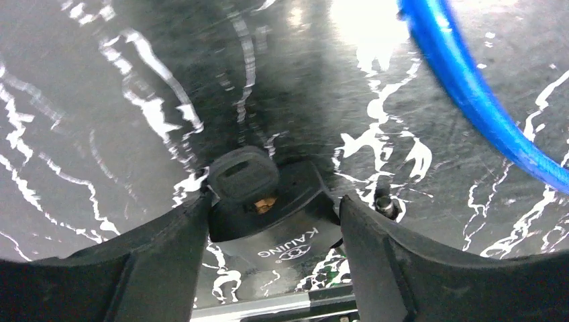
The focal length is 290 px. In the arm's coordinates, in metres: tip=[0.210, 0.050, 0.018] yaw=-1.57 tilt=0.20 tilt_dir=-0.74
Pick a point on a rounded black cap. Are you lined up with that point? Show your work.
Rounded black cap: pixel (243, 174)
Going straight down, the gripper lands at: (274, 198)
Gap right in the image ~ -0.014 m
Gap up in the image ~ 0.025 m
Image right, in the arm's axes = (cos(yaw), sin(yaw)) = (cos(-1.57), sin(-1.57)) = (0.001, -1.000)
Image up, in the arm's axes = (-sin(yaw), cos(yaw)) = (1.000, 0.001)
Move = gap right * image right + gap up * image up = -0.014 * (0.001, -1.000) + 0.025 * (1.000, 0.001) = (0.025, 0.014) m
Target = tip + move = (0.210, 0.050) + (0.025, 0.014) = (0.235, 0.064) m
Distance to move = sqrt(0.025**2 + 0.014**2) = 0.029 m
Lined up (within 0.02 m)? 0.029 >= 0.02, so no
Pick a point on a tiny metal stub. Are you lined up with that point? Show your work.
Tiny metal stub: pixel (386, 205)
Going straight down, the gripper lands at: (274, 198)
Gap right in the image ~ 0.064 m
Gap up in the image ~ -0.013 m
Image right, in the arm's axes = (cos(yaw), sin(yaw)) = (cos(-1.57), sin(-1.57)) = (0.001, -1.000)
Image up, in the arm's axes = (-sin(yaw), cos(yaw)) = (1.000, 0.001)
Move = gap right * image right + gap up * image up = 0.064 * (0.001, -1.000) + (-0.013) * (1.000, 0.001) = (-0.013, -0.064) m
Target = tip + move = (0.210, 0.050) + (-0.013, -0.064) = (0.197, -0.014) m
Distance to move = sqrt((-0.013)**2 + (-0.064)**2) = 0.065 m
Lined up (within 0.02 m)? 0.065 >= 0.02, so no
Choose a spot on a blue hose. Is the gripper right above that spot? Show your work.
Blue hose: pixel (463, 86)
Going straight down, the gripper lands at: (274, 198)
Gap right in the image ~ 0.076 m
Gap up in the image ~ 0.059 m
Image right, in the arm's axes = (cos(yaw), sin(yaw)) = (cos(-1.57), sin(-1.57)) = (0.001, -1.000)
Image up, in the arm's axes = (-sin(yaw), cos(yaw)) = (1.000, 0.001)
Move = gap right * image right + gap up * image up = 0.076 * (0.001, -1.000) + 0.059 * (1.000, 0.001) = (0.059, -0.076) m
Target = tip + move = (0.210, 0.050) + (0.059, -0.076) = (0.269, -0.026) m
Distance to move = sqrt(0.059**2 + (-0.076)**2) = 0.096 m
Lined up (within 0.02 m)? 0.096 >= 0.02, so no
